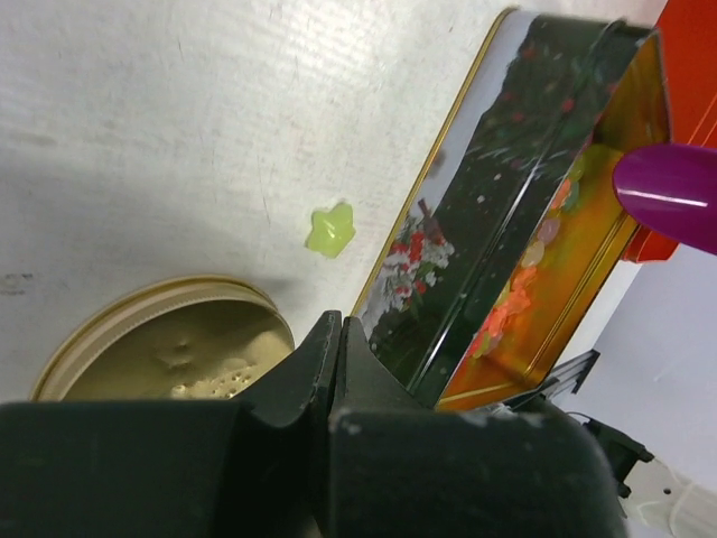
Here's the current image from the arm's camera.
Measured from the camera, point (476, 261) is 168mm away.
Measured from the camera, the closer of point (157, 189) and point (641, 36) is point (157, 189).
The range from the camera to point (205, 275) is 137mm.
